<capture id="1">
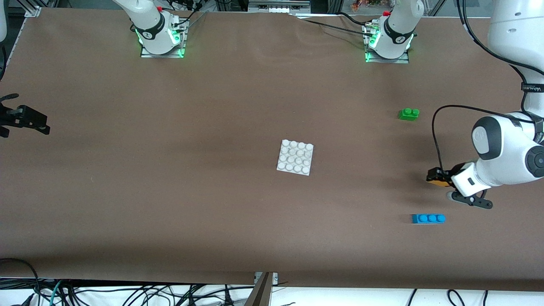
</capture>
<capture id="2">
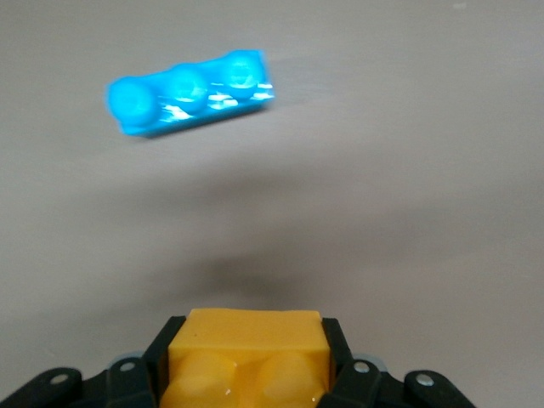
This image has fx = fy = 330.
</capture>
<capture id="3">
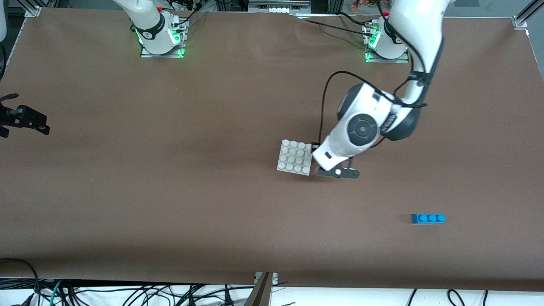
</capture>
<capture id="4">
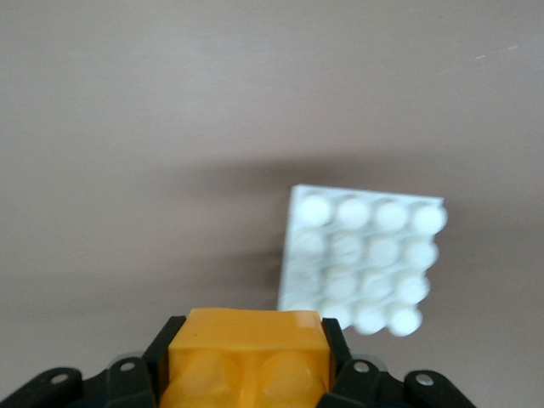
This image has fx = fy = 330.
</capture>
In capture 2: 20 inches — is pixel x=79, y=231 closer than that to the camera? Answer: Yes
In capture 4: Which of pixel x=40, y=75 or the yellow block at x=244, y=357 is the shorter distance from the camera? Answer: The yellow block at x=244, y=357
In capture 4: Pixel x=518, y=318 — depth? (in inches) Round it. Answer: Approx. 13 inches
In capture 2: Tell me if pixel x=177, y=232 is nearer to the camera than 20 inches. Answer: Yes
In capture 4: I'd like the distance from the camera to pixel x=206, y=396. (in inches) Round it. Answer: Approx. 4 inches
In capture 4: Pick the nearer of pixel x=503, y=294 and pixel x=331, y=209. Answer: Pixel x=331, y=209
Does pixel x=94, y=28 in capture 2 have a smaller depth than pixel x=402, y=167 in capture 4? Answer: Yes
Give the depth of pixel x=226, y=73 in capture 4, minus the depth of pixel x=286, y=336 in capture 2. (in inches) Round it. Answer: 5 inches
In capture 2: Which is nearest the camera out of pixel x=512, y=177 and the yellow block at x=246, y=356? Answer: The yellow block at x=246, y=356
